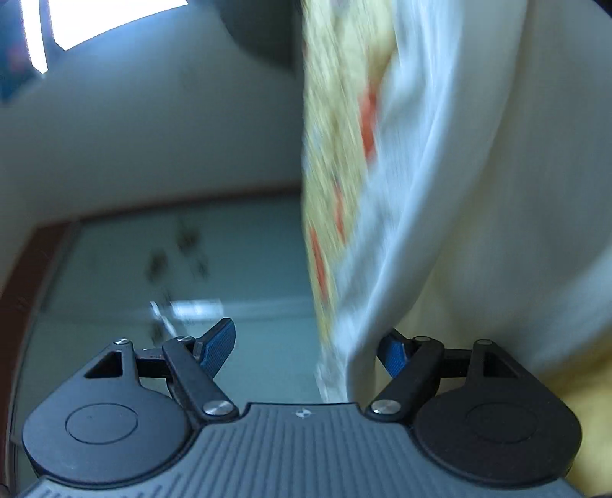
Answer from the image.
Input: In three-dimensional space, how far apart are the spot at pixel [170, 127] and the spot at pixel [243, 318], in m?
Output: About 1.07 m.
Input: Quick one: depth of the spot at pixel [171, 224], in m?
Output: About 1.60 m.
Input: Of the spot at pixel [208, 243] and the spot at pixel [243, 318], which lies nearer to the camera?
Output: The spot at pixel [243, 318].
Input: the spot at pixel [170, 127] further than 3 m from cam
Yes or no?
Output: No.
